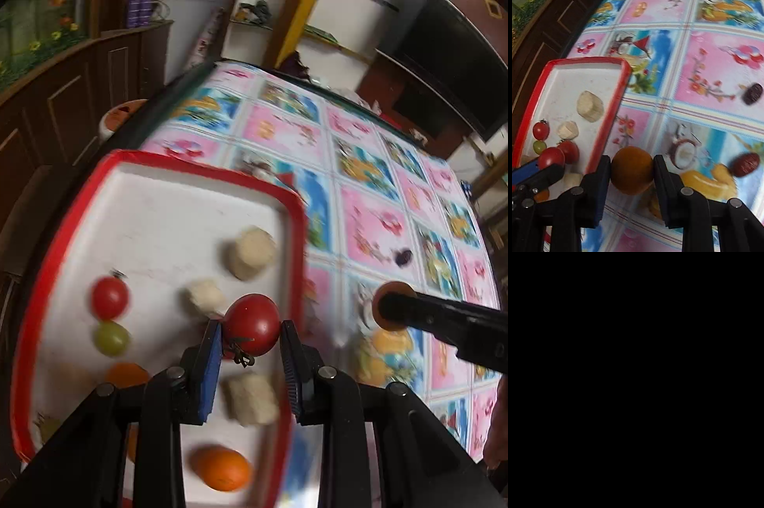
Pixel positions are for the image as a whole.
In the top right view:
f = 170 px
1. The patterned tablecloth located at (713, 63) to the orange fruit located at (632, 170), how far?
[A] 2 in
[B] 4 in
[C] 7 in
C
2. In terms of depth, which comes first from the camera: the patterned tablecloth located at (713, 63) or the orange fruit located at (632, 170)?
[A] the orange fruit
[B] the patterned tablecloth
A
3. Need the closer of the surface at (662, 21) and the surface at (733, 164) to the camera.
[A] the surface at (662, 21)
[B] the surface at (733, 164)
B
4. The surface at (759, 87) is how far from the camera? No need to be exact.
6 in
